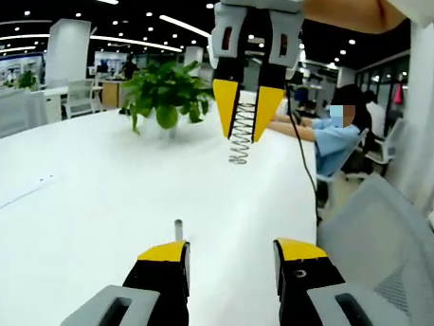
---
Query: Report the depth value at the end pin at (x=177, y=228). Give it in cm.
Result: I'd say 27.4 cm.
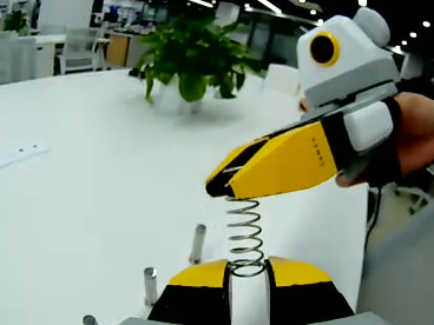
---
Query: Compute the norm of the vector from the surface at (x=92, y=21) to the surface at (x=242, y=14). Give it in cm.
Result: I'd say 362.3 cm.
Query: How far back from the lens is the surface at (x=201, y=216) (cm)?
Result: It's about 37.5 cm away.
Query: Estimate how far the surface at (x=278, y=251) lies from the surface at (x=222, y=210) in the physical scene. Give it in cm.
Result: approx 11.2 cm
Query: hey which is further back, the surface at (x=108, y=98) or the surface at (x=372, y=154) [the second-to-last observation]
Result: The surface at (x=108, y=98), I'd say.
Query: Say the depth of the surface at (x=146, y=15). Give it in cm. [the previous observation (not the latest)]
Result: Around 410.0 cm.
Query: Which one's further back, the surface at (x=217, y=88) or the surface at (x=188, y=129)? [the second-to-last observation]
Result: The surface at (x=188, y=129), I'd say.
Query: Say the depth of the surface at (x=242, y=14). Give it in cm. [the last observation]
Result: It's roughly 505.3 cm from the lens.
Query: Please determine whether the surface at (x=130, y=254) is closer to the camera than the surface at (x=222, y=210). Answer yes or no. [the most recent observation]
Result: Yes.
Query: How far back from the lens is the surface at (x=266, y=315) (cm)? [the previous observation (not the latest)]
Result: It's about 19.9 cm away.
